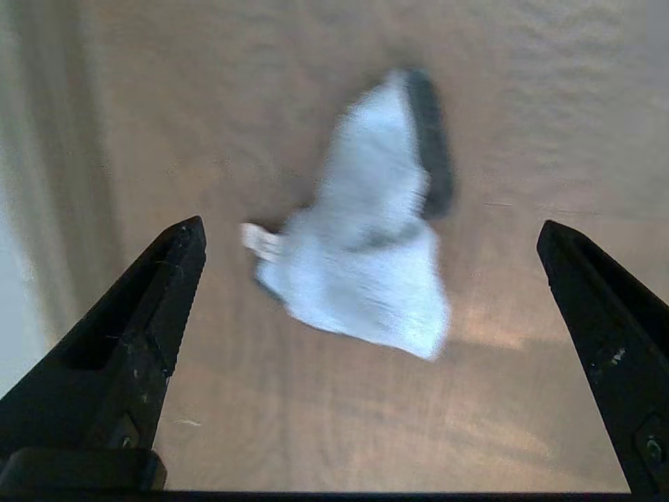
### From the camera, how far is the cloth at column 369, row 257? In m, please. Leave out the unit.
0.235

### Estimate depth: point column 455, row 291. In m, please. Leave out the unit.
0.301

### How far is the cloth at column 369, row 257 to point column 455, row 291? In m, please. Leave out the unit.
0.094

